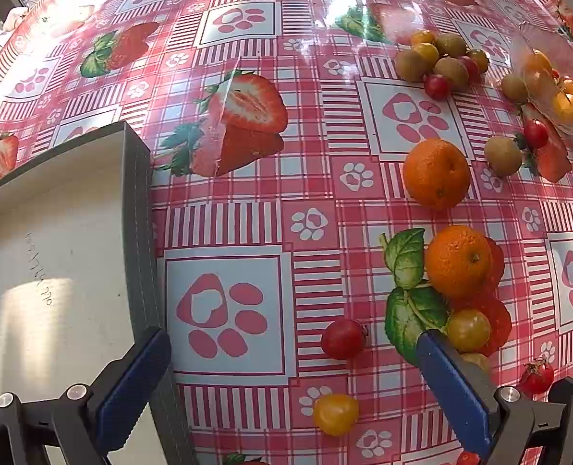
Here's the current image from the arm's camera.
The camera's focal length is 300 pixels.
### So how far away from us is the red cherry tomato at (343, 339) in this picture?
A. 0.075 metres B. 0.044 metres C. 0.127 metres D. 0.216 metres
C. 0.127 metres

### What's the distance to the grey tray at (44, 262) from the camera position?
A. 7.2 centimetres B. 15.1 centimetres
B. 15.1 centimetres

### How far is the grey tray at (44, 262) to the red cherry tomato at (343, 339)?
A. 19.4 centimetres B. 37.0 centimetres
A. 19.4 centimetres

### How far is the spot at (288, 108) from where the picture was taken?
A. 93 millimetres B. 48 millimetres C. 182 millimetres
C. 182 millimetres

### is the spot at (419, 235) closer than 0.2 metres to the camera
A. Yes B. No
A. Yes

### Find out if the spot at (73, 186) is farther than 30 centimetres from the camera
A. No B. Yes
A. No

